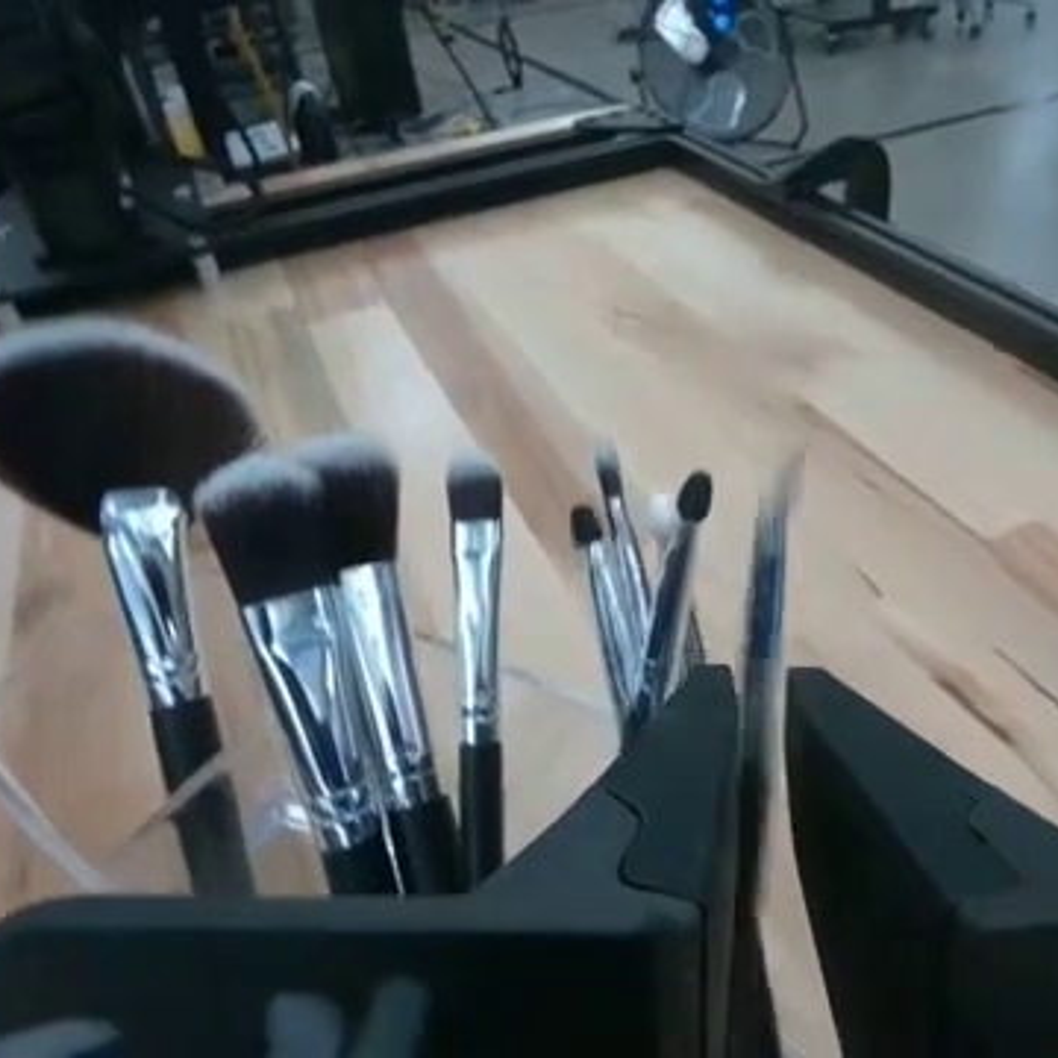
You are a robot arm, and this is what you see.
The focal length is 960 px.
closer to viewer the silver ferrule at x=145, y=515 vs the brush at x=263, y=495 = the brush
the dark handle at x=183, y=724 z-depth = 7.8in
